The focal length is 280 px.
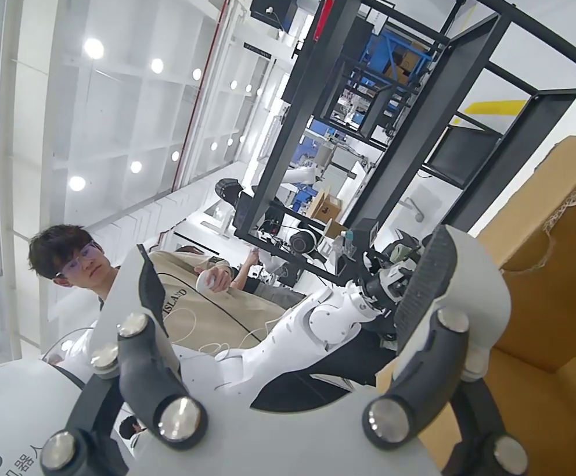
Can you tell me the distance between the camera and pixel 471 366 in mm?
77

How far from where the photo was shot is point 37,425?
0.318 meters

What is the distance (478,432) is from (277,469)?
5.3cm

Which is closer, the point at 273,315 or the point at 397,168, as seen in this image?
the point at 397,168

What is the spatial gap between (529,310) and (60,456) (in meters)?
0.373

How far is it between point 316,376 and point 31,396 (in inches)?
26.58

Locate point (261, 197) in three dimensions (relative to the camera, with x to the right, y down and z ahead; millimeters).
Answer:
(-75, -104, 771)

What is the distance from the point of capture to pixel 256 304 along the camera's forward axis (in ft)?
3.104

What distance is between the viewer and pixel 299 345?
0.569 m

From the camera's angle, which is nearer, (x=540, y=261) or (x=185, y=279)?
(x=540, y=261)

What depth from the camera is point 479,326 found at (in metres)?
0.077

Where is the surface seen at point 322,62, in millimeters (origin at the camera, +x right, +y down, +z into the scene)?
(83, -430, 651)

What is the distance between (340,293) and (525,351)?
27.0 cm

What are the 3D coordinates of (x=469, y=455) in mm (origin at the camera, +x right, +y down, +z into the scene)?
(45, 55, 69)

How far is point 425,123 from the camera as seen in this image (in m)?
0.689

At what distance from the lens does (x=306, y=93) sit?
66.7cm

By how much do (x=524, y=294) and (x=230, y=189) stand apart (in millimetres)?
1515

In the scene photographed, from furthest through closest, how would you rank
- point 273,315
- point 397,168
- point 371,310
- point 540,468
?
point 273,315
point 397,168
point 371,310
point 540,468

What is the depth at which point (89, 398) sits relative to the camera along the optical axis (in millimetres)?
77

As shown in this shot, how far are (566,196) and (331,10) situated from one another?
0.599m

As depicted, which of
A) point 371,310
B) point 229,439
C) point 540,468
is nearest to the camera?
point 229,439

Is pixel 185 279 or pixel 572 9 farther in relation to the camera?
pixel 572 9

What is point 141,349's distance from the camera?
0.251 feet
